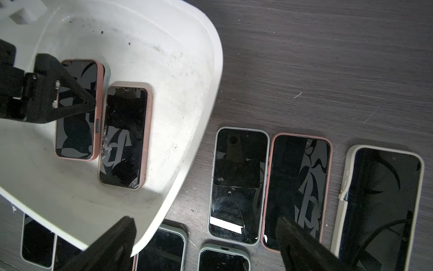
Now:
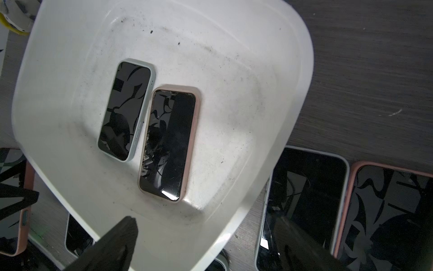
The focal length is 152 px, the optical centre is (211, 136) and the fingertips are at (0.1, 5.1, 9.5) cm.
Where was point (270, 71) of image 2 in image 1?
[206, 66]
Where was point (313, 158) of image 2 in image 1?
[244, 134]
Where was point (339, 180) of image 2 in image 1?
[263, 149]
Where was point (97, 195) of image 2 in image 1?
[54, 193]
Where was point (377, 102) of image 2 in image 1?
[286, 87]
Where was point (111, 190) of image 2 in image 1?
[70, 187]
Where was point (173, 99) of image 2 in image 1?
[126, 94]
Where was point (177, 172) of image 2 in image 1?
[135, 161]
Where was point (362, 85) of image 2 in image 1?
[275, 75]
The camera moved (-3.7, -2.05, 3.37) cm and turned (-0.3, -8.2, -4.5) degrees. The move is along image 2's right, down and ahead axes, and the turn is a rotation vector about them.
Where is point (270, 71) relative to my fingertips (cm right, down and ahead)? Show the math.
Same point in image 1: (206, 66)
Lens distortion: small
Corrected for the turn = (206, 66) rotated by (0.3, 8.2, 4.5) degrees = (233, 65)
Disparity in x = 233 - 270 = -37 px
Pixels from centre = 233 - 211 = 22 px
Depth = (focal length × move right - pixels from centre × move ahead) / disparity = (152 × (-3.7) - 22 × 3.37) / (-37) = (-562.4 - 74.14) / (-37) = -636.54 / (-37) = 17.2 cm
Right of the camera ≈ 6.8 cm
Down from the camera ≈ -6.8 cm
Offset = (right, down, depth) - fingertips = (6.8, -6.8, 17.2) - (0.1, 5.1, 9.5) = (6.7, -11.9, 7.7) cm
If I closed now, would that point be between the fingertips? no
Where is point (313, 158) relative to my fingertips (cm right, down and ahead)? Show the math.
Same point in image 1: (244, 134)
Lens distortion: small
Corrected for the turn = (244, 134) rotated by (0.3, 8.2, 4.5) degrees = (268, 137)
Disparity in x = 268 - 313 = -45 px
Pixels from centre = 268 - 211 = 57 px
Depth = (focal length × move right - pixels from centre × move ahead) / disparity = (152 × (-3.7) - 57 × 3.37) / (-45) = (-562.4 - 192.09) / (-45) = -754.49 / (-45) = 16.8 cm
Right of the camera ≈ 11.4 cm
Down from the camera ≈ 2.3 cm
Offset = (right, down, depth) - fingertips = (11.4, 2.3, 16.8) - (0.1, 5.1, 9.5) = (11.3, -2.8, 7.3) cm
If I closed now, would that point be between the fingertips? no
